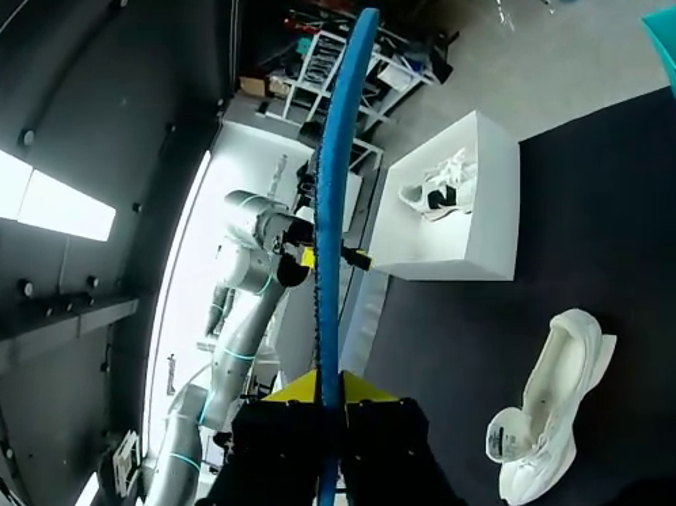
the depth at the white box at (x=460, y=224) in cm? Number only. 65
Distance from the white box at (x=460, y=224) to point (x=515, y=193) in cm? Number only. 19
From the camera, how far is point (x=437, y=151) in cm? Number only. 62
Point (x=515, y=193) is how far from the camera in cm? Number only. 47
